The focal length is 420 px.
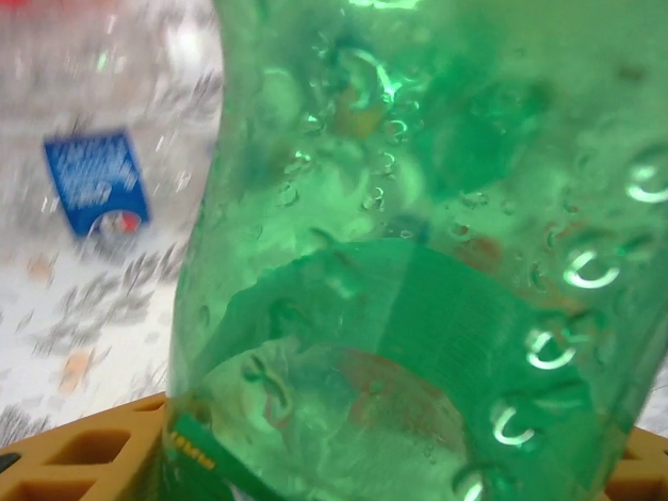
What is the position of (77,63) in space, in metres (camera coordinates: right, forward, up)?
(-0.174, 0.279, 0.127)

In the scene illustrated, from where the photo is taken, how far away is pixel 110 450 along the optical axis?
72 millimetres

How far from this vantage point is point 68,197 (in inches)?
8.30

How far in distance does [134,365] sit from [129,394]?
0.057 ft

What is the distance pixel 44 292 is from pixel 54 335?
0.026 meters

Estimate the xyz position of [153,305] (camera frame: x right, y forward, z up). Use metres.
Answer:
(-0.114, 0.264, -0.035)

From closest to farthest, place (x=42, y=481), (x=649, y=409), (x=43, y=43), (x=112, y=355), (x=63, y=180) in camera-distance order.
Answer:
(x=42, y=481) < (x=63, y=180) < (x=112, y=355) < (x=43, y=43) < (x=649, y=409)

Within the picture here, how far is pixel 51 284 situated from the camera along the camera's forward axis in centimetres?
24.8

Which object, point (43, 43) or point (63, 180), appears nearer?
point (63, 180)

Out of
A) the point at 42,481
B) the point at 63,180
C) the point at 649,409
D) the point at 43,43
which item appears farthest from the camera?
the point at 649,409

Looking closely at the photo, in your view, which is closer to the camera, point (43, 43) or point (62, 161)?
point (62, 161)

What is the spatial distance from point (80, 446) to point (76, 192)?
0.586 feet

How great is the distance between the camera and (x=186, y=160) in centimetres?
29.0

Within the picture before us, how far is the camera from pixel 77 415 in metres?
0.238

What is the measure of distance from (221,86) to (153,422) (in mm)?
285

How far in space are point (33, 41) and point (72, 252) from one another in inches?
5.75

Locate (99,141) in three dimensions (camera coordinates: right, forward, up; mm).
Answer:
(-126, 223, 59)

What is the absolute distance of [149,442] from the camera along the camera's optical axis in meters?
0.067

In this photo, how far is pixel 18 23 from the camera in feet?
0.894

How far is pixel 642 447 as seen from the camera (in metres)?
0.064

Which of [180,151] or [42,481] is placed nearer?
[42,481]

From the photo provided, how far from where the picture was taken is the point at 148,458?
6.5 cm

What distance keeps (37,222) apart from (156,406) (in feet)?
0.753
